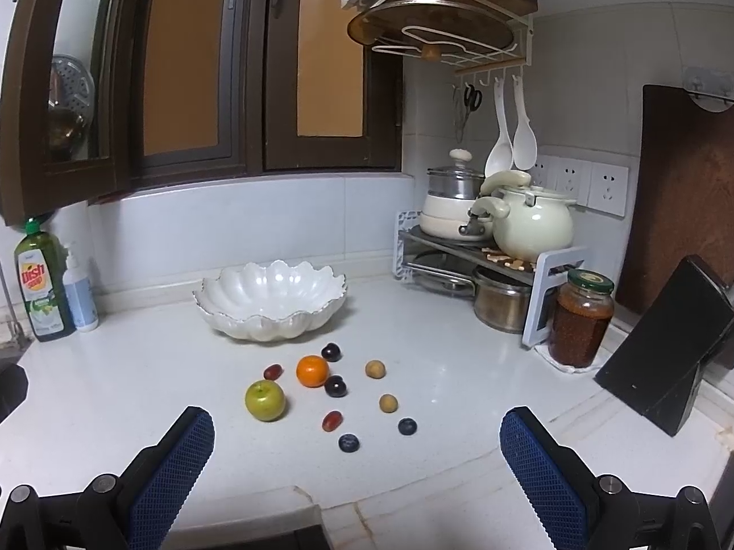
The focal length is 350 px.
Prompt: How far does the green apple lie from the point of view of this shot in inches?
Response: 15.0 inches

Prompt: Could a parallel gripper set to 4.6 inches close around the green apple? Return a boolean.
Response: True

Prompt: At what distance from the camera does the white scalloped bowl appear in inches?
Response: 27.3 inches

Prompt: Estimate depth: the jar at (584, 309). Give it in inches.
Response: 17.6 inches

